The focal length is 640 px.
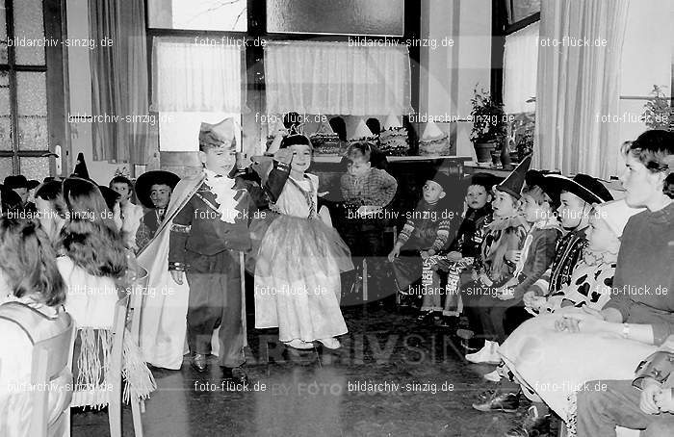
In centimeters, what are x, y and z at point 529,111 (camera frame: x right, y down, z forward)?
(163, -91, 546)

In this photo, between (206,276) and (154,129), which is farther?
(154,129)

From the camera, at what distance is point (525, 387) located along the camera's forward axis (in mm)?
2666

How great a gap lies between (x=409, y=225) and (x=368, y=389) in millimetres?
1762

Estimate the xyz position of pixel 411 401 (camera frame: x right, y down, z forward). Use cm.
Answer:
(38, 93, 325)

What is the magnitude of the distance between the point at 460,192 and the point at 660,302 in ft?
10.4

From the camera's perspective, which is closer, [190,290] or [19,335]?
[19,335]

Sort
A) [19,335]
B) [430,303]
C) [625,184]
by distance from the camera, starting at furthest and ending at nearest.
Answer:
[430,303], [625,184], [19,335]

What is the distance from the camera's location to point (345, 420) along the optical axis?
3.02 metres

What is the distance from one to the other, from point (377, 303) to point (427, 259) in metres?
0.75

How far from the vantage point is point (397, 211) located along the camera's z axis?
5316 millimetres

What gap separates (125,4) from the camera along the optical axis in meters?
6.08

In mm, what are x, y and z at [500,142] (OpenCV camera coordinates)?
(1459, -676, 5746)

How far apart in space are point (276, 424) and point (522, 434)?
3.60ft

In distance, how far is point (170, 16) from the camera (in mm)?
6352

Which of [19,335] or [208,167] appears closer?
[19,335]

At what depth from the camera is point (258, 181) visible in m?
4.86

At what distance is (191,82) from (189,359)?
329 cm

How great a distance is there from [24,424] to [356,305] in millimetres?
3686

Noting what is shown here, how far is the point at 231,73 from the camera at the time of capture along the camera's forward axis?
6391mm

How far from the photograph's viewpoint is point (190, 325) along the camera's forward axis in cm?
368

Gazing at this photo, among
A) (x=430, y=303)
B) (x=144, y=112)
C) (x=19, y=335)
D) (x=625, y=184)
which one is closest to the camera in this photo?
(x=19, y=335)

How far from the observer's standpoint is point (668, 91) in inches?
145
